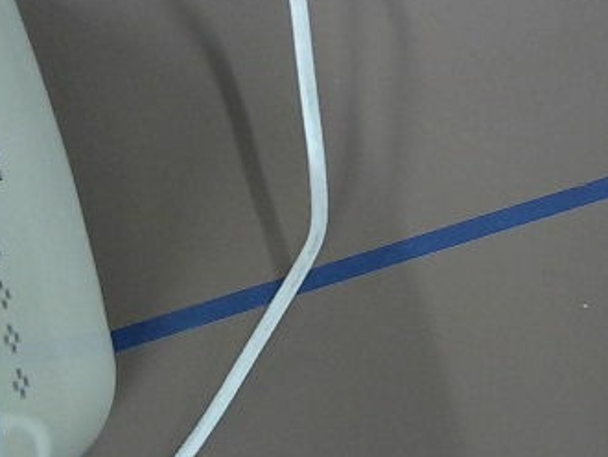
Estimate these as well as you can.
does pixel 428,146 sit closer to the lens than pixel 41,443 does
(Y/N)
N
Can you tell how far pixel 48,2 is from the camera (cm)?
41.2cm
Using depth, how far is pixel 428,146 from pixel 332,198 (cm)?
5.3cm
